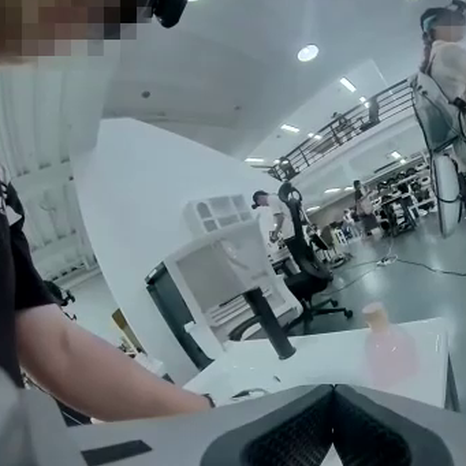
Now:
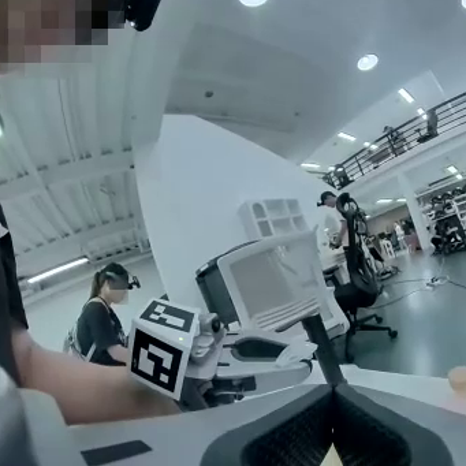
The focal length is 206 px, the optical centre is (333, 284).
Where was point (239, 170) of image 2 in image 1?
[181, 170]
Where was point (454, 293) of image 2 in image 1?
[404, 269]
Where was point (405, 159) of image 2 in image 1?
[349, 147]
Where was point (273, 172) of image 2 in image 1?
[216, 170]
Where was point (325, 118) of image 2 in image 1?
[267, 111]
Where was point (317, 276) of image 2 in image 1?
[266, 267]
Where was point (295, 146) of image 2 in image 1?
[238, 142]
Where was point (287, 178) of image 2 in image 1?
[233, 175]
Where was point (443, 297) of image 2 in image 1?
[394, 274]
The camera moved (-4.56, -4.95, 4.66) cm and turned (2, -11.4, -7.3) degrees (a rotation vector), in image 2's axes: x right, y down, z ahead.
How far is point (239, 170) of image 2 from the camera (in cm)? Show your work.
In image 1: (181, 170)
Lens distortion: too large to triangulate
Depth by eye ≈ 281.9 cm
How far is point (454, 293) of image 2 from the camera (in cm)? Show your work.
In image 1: (404, 269)
Lens distortion: too large to triangulate
Depth by eye ≈ 189.5 cm
